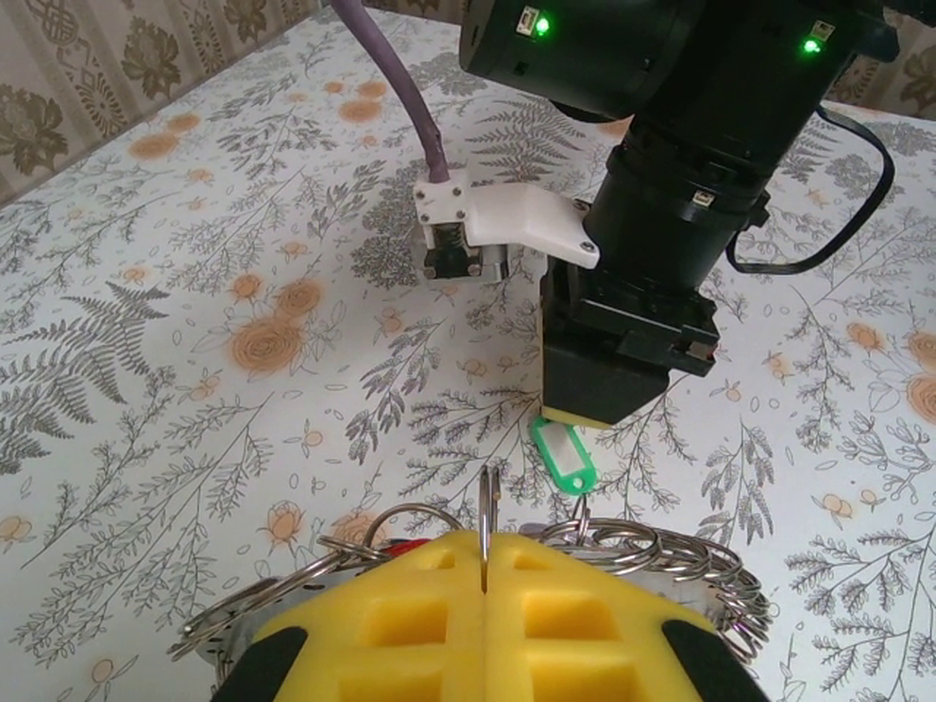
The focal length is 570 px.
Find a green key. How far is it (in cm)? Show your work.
Location: (565, 458)
Endpoints: (545, 463), (582, 446)
Span in the image = √((582 − 545)² + (463 − 446)²) = 41 px
Physical span ≈ 2.2 cm
Depth = focal length × physical span ÷ span in the image = 570 × 2.2 ÷ 41 = 30.6 cm
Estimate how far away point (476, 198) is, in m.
0.227
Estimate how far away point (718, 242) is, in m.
0.212
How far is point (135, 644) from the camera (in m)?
0.244
